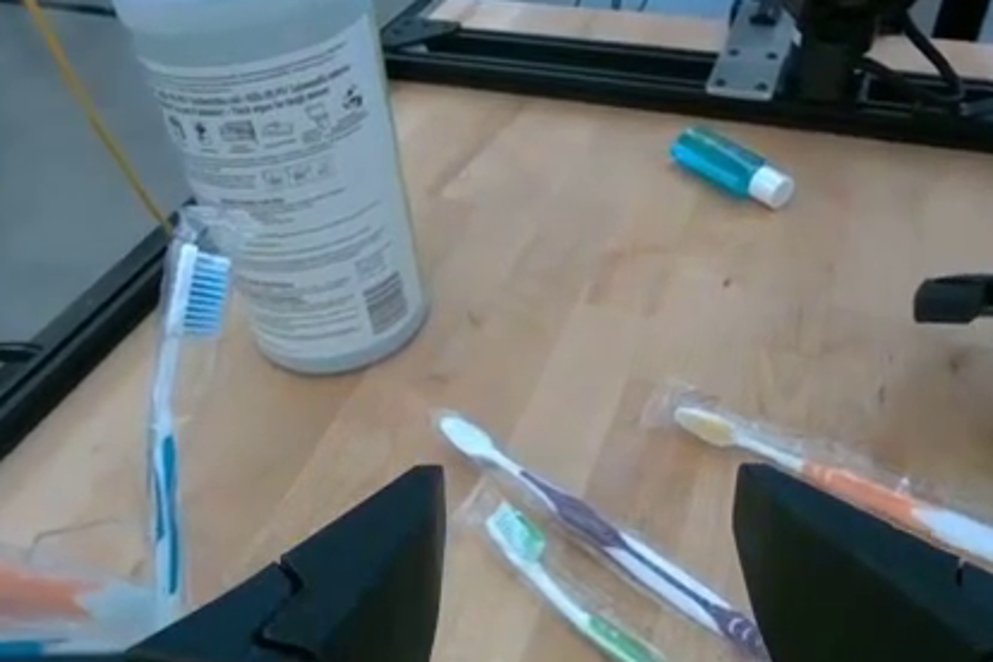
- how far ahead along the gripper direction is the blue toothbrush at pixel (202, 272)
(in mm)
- approx. 144 mm
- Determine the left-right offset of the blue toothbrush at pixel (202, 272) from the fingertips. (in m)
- left by 0.110 m
